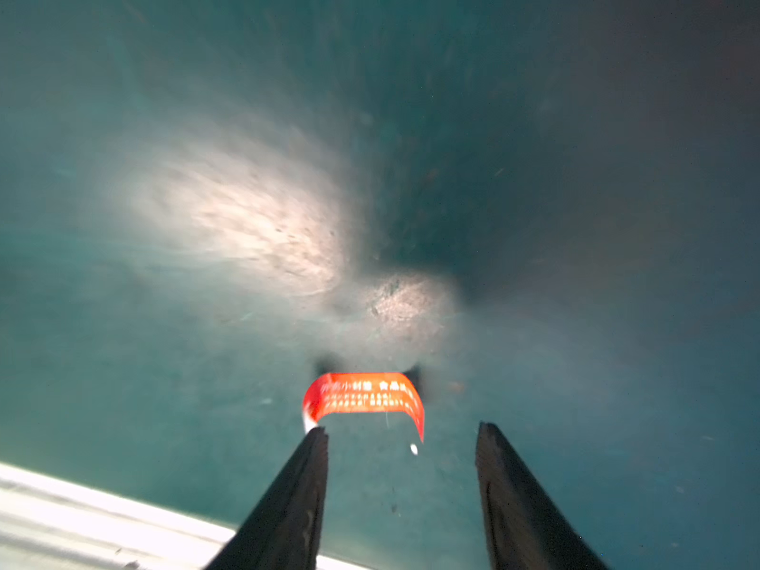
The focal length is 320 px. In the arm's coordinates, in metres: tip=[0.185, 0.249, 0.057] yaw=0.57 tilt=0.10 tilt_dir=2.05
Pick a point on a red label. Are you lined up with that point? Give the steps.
Red label: pixel (365, 396)
Where the gripper would land: (397, 358)
Error right in the image ≈ -0.014 m
Error up in the image ≈ -0.020 m
Image right, in the arm's axes = (cos(yaw), sin(yaw)) = (cos(0.57), sin(0.57)) = (0.842, 0.540)
Image up, in the arm's axes = (-sin(yaw), cos(yaw)) = (-0.540, 0.842)
Move = error right × image right + error up × image up = -0.014 × (0.842, 0.540) + (-0.020) × (-0.540, 0.842) = (-0.001, -0.024) m
New position = tip + move = (0.185, 0.249) + (-0.001, -0.024) = (0.184, 0.225) m
Length of the move = √((-0.001)² + (-0.024)²) = 0.024 m
Lined up (within 0.02 m)? 0.024 ≥ 0.02, so no
